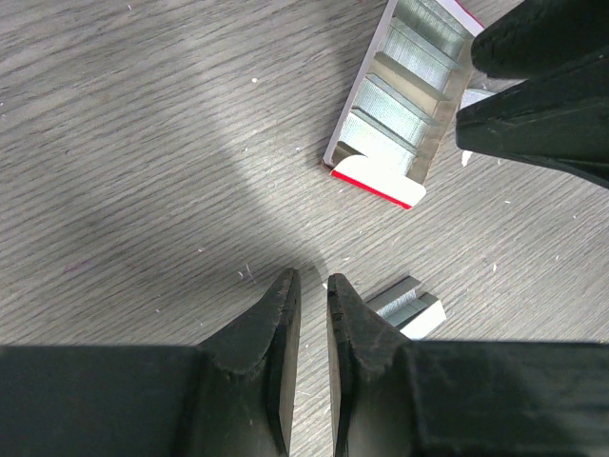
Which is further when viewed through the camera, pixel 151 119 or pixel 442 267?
pixel 442 267

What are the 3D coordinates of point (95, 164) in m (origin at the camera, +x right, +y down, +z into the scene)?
(-0.058, -0.018, 0.115)

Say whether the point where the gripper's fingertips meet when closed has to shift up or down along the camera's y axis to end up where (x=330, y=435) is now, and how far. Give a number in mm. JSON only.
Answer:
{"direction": "down", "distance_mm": 73}

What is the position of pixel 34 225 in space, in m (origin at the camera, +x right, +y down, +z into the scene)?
(-0.073, -0.001, 0.113)

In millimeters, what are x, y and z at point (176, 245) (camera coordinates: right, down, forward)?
(-40, 5, 130)

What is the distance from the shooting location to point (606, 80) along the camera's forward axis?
69mm

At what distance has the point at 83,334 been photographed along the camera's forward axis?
4.94 inches

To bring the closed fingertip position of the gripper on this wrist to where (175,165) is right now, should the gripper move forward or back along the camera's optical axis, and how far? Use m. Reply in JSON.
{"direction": "back", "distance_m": 0.026}

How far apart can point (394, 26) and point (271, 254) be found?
0.090 m

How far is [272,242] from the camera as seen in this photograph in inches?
5.67

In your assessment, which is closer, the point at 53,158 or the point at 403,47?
the point at 53,158

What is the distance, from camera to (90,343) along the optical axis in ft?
0.417

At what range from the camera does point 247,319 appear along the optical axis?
0.096 m

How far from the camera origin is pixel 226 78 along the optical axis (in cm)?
12.3

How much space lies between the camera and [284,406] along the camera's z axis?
0.290 feet

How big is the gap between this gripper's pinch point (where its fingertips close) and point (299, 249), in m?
0.012

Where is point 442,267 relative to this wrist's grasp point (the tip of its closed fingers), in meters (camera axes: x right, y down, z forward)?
(0.060, -0.001, 0.034)

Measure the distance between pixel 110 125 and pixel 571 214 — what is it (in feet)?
0.730

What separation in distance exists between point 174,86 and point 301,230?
6.2 cm

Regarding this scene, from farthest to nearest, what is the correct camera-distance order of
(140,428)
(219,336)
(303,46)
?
(303,46) → (219,336) → (140,428)

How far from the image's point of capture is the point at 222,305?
142 millimetres

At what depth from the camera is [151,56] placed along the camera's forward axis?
11.4 cm

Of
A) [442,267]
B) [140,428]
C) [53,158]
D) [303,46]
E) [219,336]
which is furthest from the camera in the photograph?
[442,267]

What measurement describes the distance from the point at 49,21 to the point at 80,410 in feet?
0.350
